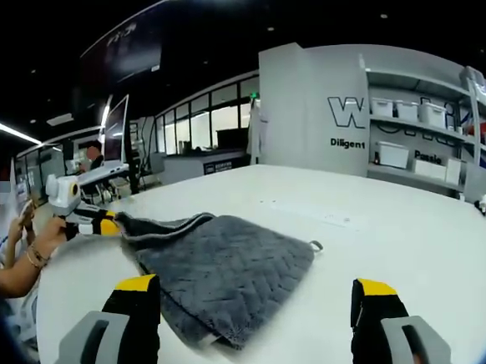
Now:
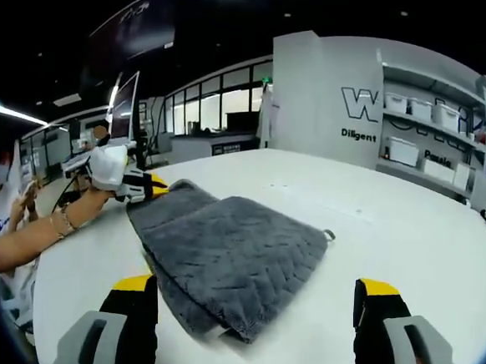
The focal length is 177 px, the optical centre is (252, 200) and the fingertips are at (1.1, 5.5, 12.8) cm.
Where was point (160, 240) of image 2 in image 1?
[155, 259]
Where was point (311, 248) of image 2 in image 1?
[296, 260]
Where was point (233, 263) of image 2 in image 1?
[223, 277]
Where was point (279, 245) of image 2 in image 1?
[265, 258]
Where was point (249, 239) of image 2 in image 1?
[237, 254]
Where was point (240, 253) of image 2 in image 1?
[228, 268]
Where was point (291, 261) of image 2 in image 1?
[277, 273]
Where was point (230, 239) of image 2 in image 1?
[220, 255]
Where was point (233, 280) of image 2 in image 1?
[222, 293]
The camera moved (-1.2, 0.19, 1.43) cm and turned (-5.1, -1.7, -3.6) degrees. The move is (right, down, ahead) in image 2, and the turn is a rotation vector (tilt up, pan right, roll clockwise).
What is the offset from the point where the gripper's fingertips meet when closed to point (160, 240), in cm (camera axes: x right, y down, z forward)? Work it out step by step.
Match in image 1: (155, 259)
Lens distortion: too large to triangulate
Depth ≈ 18.4 cm
Right of the camera ≈ -10.8 cm
Down from the camera ≈ 4.8 cm
From the fingertips = (right, down, depth) - fingertips = (-10.8, 4.8, 18.4) - (1.1, 5.5, 12.8) = (-11.9, -0.7, 5.6) cm
If I closed now, would that point be between the fingertips? no
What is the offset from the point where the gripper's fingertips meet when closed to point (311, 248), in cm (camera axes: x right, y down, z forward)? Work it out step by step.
Match in image 1: (296, 260)
Lens distortion: small
Without the rotation = (296, 260) rotated by (5.1, 1.7, 3.6) degrees = (297, 246)
Parallax in x = 297 - 311 = -14 px
Pixels from centre = 297 - 252 = 45 px
Depth = (focal length * move right - pixels from centre * move ahead) / parallax = (177 * (-1.2) - 45 * 1.43) / (-14) = (-212.4 - 64.35) / (-14) = -276.75 / (-14) = 19.8 cm
Right of the camera ≈ 7.0 cm
Down from the camera ≈ 5.7 cm
From the fingertips = (right, down, depth) - fingertips = (7.0, 5.7, 19.8) - (1.1, 5.5, 12.8) = (5.9, 0.2, 7.0) cm
If I closed now, would that point be between the fingertips? no
